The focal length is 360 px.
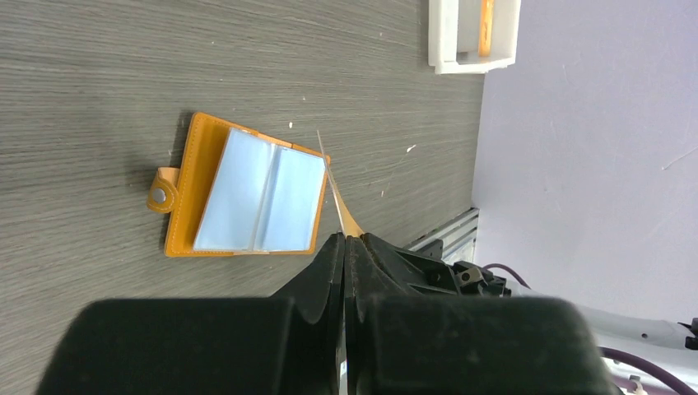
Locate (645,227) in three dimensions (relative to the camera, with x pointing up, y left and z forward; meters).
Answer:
(-0.051, -0.523, 0.620)

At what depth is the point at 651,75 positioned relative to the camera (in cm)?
57.5

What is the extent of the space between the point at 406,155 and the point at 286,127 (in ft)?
0.76

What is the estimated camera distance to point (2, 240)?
0.18 meters

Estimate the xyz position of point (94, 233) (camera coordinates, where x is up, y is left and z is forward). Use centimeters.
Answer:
(-2.1, 15.7, 21.7)

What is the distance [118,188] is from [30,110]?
6.0cm

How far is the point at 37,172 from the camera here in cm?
19.1

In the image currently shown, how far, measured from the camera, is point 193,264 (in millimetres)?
274

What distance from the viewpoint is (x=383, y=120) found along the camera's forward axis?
0.45 m

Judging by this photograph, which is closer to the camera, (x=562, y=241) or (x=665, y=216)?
(x=665, y=216)

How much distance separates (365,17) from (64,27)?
279 millimetres

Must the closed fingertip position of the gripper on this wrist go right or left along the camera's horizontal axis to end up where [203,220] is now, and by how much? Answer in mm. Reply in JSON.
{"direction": "left", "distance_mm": 100}

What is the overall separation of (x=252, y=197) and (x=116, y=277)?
0.354 feet

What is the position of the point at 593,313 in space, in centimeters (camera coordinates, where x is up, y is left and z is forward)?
(-13.9, -29.4, 42.2)

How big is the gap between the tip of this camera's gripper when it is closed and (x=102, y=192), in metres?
0.16

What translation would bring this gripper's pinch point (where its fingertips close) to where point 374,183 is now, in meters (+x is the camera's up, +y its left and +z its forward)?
(0.037, -0.036, 0.306)

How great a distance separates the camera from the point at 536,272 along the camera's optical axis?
75.6 centimetres

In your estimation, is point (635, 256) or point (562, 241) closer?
point (635, 256)

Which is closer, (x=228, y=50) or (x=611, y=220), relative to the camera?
(x=228, y=50)

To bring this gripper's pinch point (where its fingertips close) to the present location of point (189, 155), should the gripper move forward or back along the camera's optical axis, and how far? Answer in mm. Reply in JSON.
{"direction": "forward", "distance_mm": 96}

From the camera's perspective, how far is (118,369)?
3.0cm

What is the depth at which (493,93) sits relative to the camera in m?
0.72

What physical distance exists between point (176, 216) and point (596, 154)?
700 millimetres

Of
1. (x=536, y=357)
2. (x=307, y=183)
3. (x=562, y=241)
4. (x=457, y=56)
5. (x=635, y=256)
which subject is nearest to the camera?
(x=536, y=357)

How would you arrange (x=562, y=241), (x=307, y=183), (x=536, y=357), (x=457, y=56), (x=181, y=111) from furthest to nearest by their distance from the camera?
(x=562, y=241) > (x=457, y=56) > (x=307, y=183) > (x=181, y=111) > (x=536, y=357)

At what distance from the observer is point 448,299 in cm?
3.5

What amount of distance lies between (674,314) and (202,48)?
831 millimetres
